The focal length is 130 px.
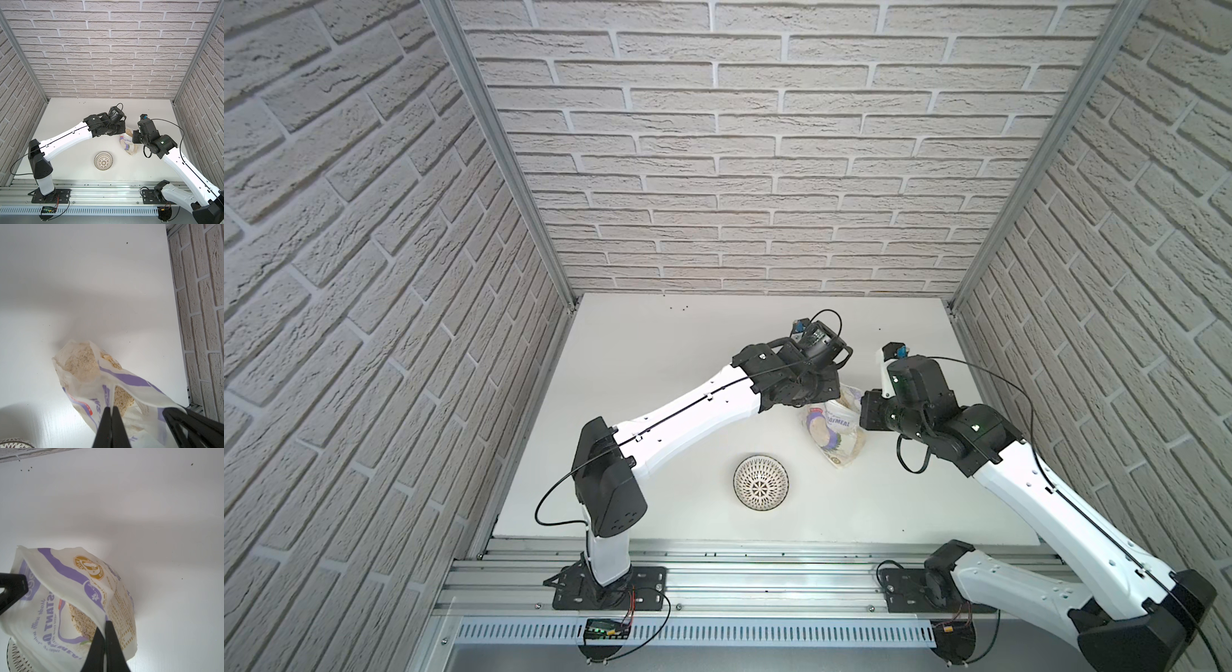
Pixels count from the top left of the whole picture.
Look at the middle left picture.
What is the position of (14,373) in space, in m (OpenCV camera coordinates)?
(-0.192, 0.069, 0.247)

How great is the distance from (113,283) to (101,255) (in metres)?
0.079

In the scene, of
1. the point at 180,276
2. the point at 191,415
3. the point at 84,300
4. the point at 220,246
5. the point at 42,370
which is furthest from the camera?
the point at 180,276

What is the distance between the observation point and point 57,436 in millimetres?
272

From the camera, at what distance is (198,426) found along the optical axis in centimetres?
11.9

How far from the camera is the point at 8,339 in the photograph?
24.8cm

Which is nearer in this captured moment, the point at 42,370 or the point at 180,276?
the point at 42,370

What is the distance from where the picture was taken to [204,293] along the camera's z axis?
0.483 meters

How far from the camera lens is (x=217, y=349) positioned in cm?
46.1

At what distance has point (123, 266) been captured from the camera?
400mm

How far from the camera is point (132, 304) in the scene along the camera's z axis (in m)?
0.402

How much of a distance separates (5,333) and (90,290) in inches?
8.21

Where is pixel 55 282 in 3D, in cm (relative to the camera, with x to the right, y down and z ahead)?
(-13.3, -11.7, 30.0)

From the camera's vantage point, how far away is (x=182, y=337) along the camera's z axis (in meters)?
0.569

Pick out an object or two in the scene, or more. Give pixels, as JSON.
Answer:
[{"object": "pouch", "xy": [129, 378]}, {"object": "oats", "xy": [81, 360]}]

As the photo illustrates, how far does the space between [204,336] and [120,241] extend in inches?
17.74

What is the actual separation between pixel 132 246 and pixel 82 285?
236 mm

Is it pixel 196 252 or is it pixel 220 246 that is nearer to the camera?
pixel 220 246
